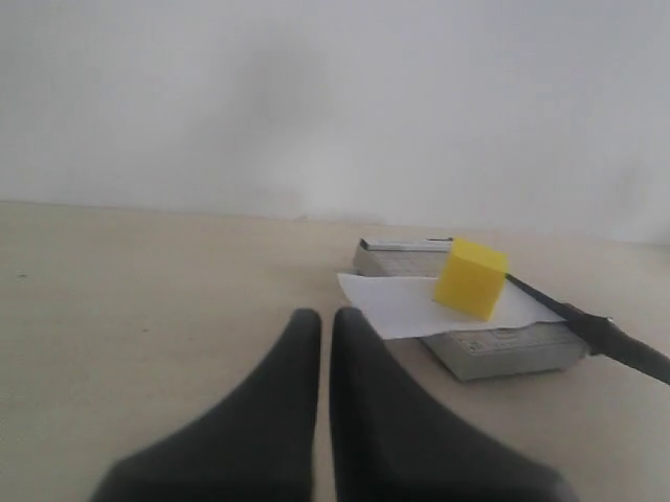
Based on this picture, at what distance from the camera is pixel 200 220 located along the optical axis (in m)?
0.686

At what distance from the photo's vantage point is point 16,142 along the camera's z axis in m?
0.570

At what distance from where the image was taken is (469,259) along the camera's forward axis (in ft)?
1.768

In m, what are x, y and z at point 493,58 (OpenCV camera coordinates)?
(0.252, -0.259, 0.773)

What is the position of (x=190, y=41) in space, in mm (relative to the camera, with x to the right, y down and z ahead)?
(-160, -218, 590)

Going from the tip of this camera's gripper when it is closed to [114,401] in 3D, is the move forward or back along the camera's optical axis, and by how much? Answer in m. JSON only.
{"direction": "forward", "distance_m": 0.256}

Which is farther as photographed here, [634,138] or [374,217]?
[634,138]

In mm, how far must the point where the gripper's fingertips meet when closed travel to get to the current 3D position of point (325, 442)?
300

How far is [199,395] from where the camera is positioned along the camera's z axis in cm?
40.1

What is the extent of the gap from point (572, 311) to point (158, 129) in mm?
542

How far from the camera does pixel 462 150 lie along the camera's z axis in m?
0.839

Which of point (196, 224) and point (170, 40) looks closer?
point (170, 40)

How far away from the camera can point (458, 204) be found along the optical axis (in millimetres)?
896

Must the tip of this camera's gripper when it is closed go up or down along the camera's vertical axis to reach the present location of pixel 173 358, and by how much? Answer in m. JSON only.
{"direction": "down", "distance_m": 0.083}

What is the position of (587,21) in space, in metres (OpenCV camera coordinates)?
(0.414, -0.330, 0.812)

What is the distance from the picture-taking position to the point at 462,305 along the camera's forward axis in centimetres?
55.3

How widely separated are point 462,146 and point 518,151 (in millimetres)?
127

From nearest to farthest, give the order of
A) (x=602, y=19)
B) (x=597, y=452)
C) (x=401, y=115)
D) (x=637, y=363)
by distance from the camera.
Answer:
(x=597, y=452), (x=637, y=363), (x=401, y=115), (x=602, y=19)

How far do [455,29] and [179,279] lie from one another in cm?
51.3

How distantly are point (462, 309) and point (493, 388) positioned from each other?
0.087m

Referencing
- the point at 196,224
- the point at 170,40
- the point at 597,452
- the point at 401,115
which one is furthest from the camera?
the point at 401,115

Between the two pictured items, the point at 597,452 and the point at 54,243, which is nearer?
the point at 597,452

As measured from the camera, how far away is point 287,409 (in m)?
0.072

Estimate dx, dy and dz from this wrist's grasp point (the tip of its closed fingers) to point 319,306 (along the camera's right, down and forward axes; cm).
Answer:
(-0.9, 5.9, 44.1)

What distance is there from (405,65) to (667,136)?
66.2 cm

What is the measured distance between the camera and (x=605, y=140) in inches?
38.01
